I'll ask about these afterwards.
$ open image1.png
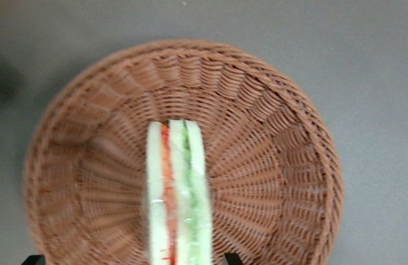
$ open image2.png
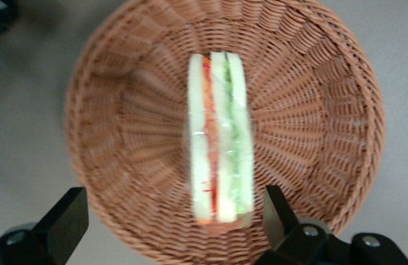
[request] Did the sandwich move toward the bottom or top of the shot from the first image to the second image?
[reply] top
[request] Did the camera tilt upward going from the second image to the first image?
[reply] yes
